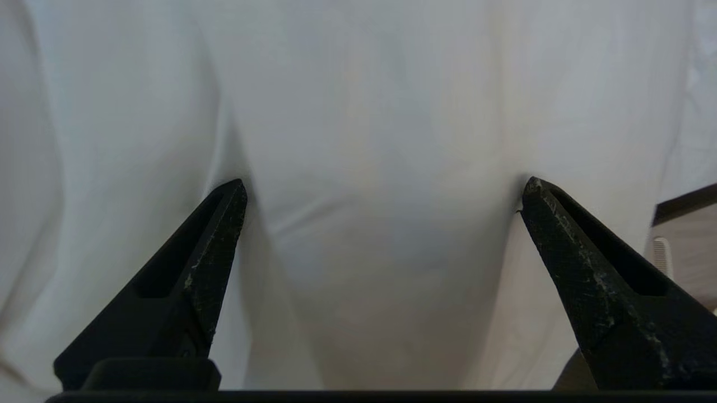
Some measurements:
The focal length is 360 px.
Say the depth of the point at [673, 259]. No need to be exact. Tell me briefly. -> 0.43 m, roughly.
